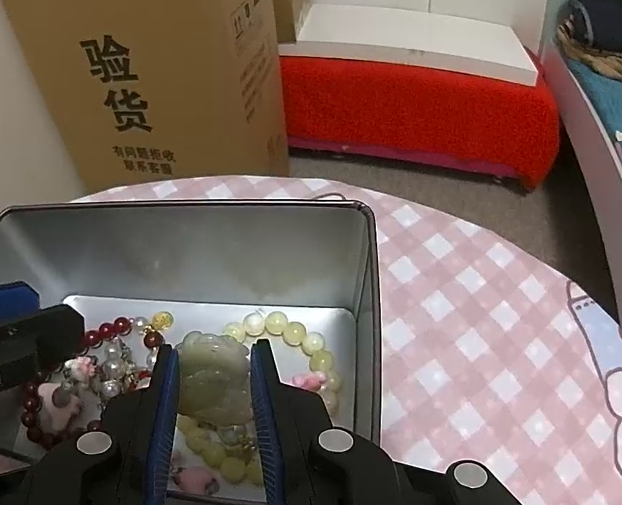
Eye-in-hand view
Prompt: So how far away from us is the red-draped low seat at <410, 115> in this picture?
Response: 1.104 metres

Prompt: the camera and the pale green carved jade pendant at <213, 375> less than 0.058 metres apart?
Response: no

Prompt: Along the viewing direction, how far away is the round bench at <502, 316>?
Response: 0.192 metres

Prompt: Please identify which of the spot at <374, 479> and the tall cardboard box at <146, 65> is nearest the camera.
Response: the spot at <374, 479>

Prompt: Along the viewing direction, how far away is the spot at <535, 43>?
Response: 1.179 metres

